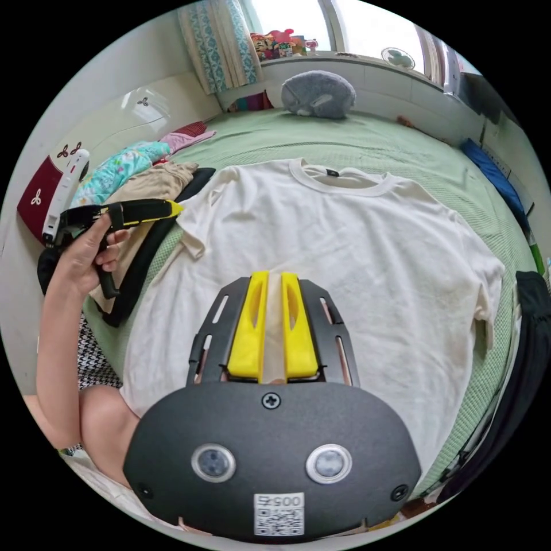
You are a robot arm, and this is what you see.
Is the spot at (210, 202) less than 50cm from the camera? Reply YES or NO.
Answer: YES
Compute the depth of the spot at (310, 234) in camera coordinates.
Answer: 19.4cm
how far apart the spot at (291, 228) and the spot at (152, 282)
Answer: 23.0cm
